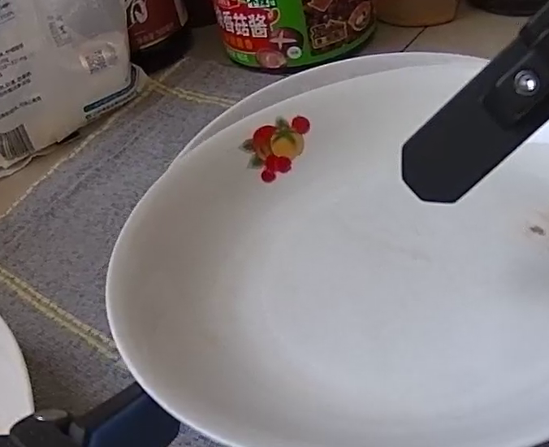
camera depth of point (256, 227): 200 millimetres
point (222, 248) distance from point (374, 93): 87 millimetres
point (374, 93) camera distance: 227 millimetres
camera range to point (111, 14): 317 millimetres
deeper object, point (109, 338) vs point (120, 436): Point (109, 338)
